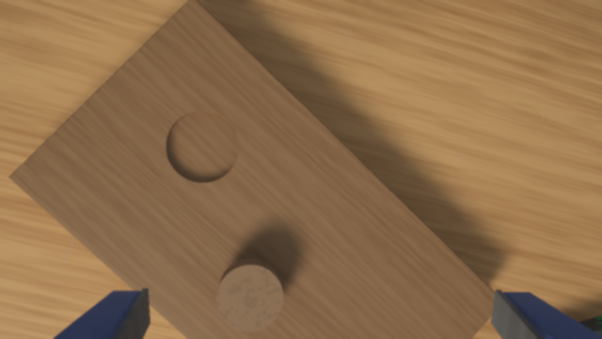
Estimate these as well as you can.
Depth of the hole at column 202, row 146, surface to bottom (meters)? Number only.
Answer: 0.003
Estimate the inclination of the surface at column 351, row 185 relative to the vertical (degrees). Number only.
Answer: 90
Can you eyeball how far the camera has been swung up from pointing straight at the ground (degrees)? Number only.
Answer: 6
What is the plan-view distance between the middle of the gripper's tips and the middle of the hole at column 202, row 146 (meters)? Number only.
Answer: 0.056
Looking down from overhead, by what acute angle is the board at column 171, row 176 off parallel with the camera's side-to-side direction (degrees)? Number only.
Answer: 44
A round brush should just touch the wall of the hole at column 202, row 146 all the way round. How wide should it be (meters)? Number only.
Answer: 0.029
